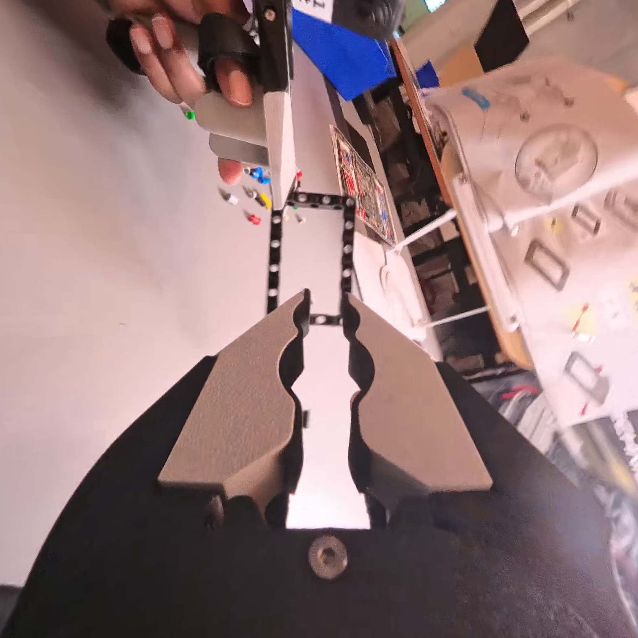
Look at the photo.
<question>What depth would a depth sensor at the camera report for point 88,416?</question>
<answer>It's 16.6 cm away.</answer>
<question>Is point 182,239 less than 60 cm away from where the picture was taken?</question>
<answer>Yes.</answer>
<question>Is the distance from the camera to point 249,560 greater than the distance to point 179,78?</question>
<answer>No.</answer>
